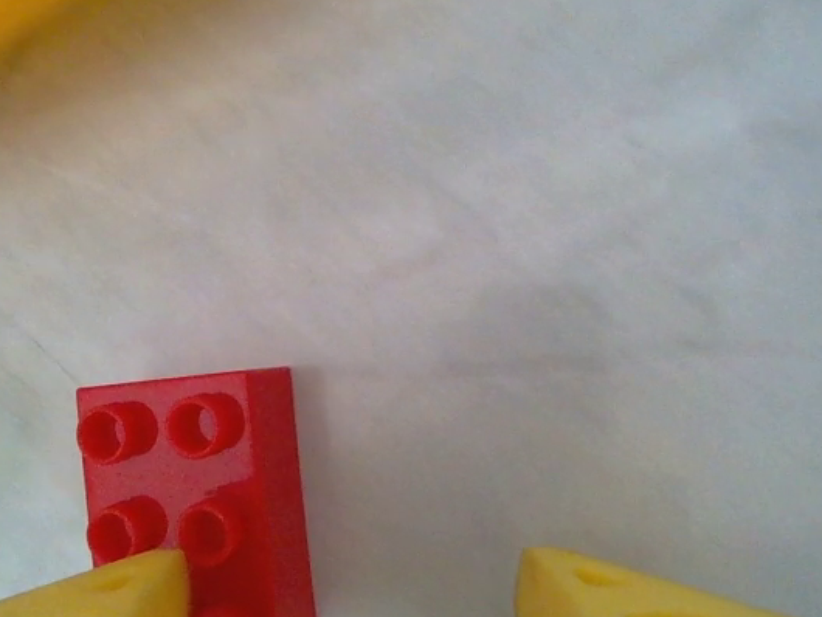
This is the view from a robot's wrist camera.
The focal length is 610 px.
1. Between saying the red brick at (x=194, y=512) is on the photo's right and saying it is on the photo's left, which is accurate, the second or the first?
the second
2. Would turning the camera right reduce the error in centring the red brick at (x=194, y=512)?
no
